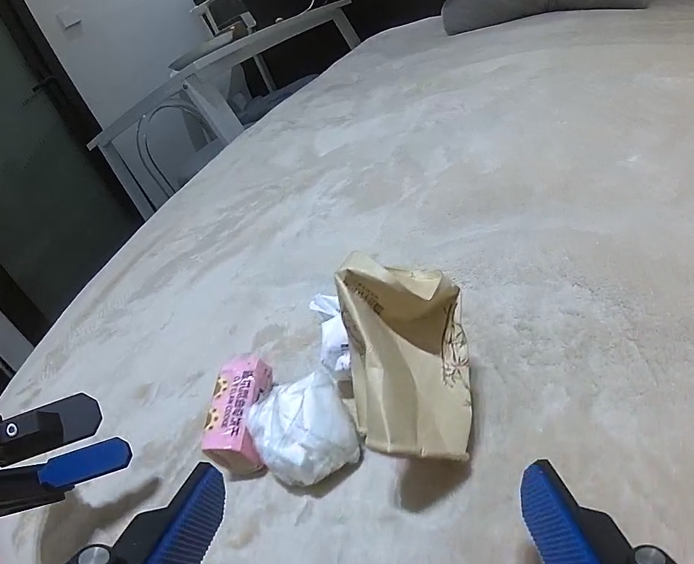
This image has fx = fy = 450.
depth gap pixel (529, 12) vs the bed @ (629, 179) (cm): 73.1
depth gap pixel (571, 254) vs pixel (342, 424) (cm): 3.9
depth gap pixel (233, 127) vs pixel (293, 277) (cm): 75.9
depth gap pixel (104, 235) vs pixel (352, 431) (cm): 122.7
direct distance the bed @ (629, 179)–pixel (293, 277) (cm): 26.6
